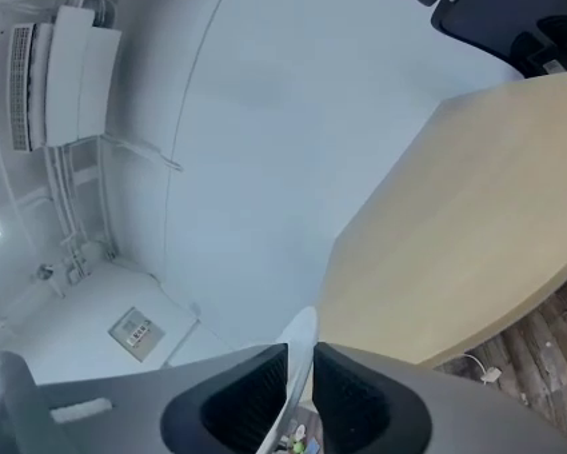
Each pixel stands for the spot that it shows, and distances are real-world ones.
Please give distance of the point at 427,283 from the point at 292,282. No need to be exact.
134 centimeters.
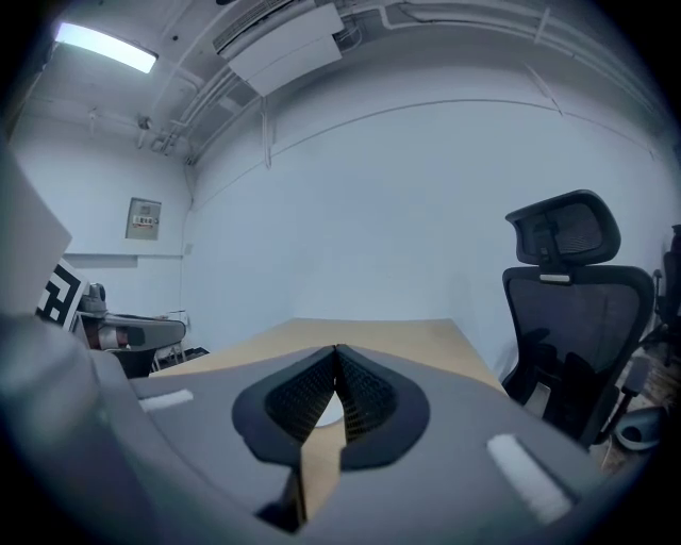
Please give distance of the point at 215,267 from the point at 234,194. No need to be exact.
83 centimeters.
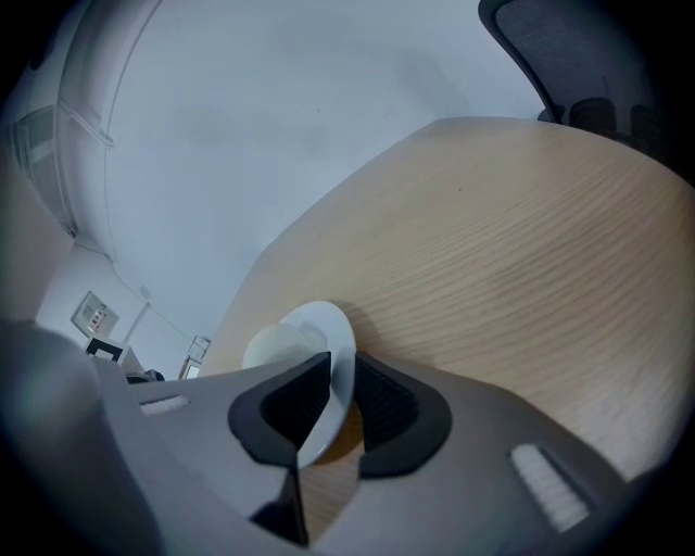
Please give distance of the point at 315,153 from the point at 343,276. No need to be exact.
51 centimeters.
